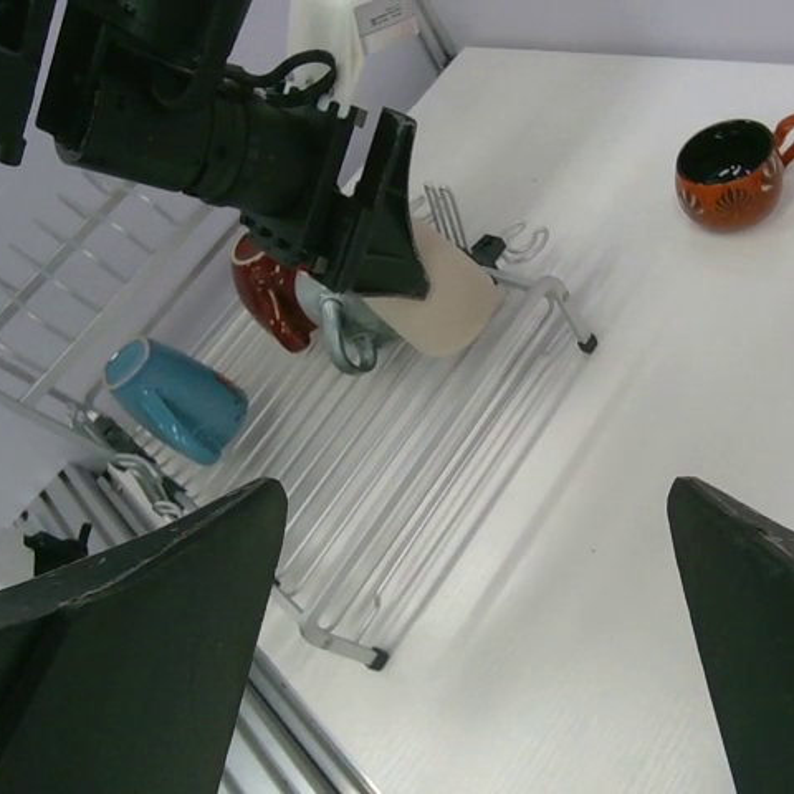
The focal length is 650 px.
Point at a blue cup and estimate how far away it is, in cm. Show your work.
Pixel: (169, 392)
Edges: (113, 356), (234, 437)
Span in pixels = sqrt((234 - 113)^2 + (437 - 356)^2) = 146 px
Physical span: about 12.0 cm
Depth = focal length * physical span / span in pixels = 650 * 12.0 / 146 = 53.4 cm
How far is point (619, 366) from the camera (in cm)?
51.5
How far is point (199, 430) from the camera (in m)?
0.557
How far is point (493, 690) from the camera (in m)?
0.428
